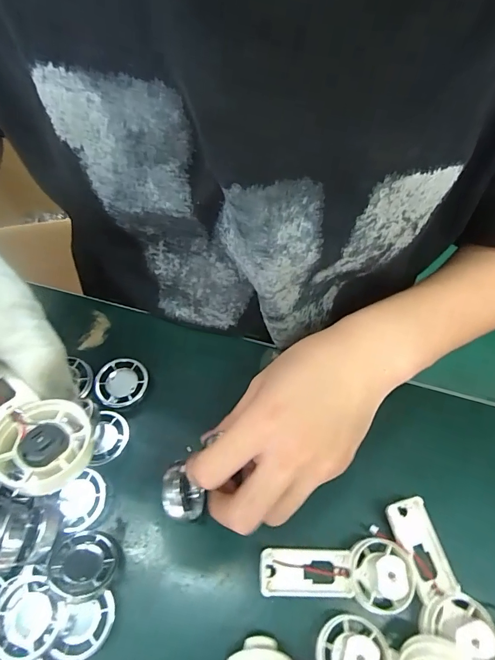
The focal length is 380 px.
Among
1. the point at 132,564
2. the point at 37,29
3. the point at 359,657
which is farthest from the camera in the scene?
the point at 132,564

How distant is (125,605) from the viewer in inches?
8.97

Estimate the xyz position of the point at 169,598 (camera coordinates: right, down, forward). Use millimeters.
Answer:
(-48, 164, 234)

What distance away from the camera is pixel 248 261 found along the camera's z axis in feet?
0.716

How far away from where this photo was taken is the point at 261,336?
0.310 metres

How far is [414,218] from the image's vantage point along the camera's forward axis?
227mm

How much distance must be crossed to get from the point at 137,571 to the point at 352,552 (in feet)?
0.442

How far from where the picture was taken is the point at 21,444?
0.166 meters

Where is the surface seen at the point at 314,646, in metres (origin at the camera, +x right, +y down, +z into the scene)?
(0.039, 0.187, 0.226)

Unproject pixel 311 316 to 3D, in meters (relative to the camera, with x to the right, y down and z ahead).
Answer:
(0.048, -0.010, 0.285)

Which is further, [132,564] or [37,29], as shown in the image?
[132,564]

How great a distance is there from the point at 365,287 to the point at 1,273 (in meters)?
0.247

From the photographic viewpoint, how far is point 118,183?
0.213 m

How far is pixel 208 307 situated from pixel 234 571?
7.21 inches

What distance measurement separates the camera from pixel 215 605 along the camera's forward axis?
0.778 ft

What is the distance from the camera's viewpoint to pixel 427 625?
0.224 m

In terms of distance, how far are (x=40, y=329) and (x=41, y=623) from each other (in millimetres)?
169

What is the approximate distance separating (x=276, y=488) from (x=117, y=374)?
15.2cm

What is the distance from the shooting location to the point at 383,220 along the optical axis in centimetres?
21.8

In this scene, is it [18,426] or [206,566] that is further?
[206,566]

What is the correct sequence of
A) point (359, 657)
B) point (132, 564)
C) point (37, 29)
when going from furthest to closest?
1. point (132, 564)
2. point (359, 657)
3. point (37, 29)

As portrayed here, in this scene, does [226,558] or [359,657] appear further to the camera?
[226,558]

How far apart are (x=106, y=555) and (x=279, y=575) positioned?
0.106 m
